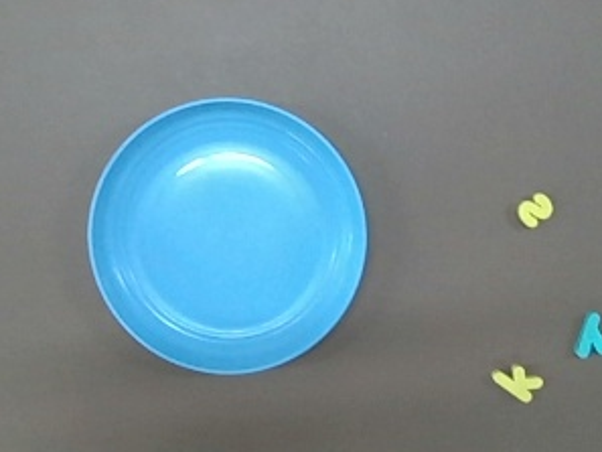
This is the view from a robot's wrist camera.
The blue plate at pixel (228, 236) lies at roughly 57.6 cm from the camera.
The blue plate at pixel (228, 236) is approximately 19.9 cm in width.
